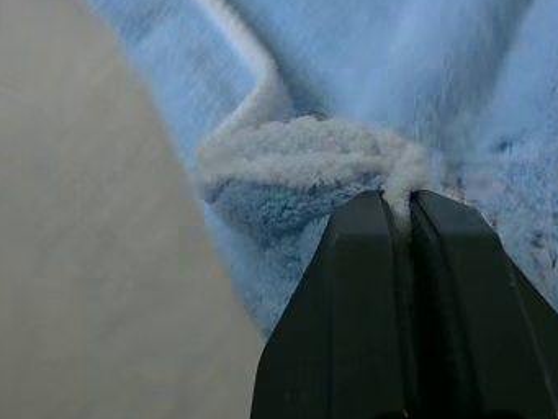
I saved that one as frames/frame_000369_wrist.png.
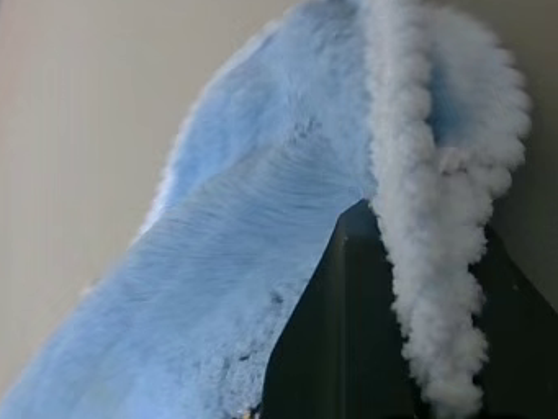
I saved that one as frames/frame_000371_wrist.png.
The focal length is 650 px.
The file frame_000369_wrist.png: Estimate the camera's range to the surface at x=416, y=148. It's 4.0 in away.
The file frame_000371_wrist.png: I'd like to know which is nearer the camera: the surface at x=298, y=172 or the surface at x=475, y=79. The surface at x=475, y=79, I think.
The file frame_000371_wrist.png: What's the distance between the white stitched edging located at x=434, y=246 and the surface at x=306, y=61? Estimated: 2.0 in.
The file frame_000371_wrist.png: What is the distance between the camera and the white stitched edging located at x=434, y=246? It's 2.6 in away.
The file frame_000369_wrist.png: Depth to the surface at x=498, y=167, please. Somewhere near 5.3 in.
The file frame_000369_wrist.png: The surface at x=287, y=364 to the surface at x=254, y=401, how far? roughly 0.2 in
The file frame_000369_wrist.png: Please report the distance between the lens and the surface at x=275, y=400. About 2.6 in.
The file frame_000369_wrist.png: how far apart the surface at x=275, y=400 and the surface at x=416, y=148 Best guess: 2.0 in.
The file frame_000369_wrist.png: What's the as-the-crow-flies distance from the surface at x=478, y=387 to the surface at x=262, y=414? I get 0.8 in.
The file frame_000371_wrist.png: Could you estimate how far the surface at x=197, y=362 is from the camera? About 5.6 in.
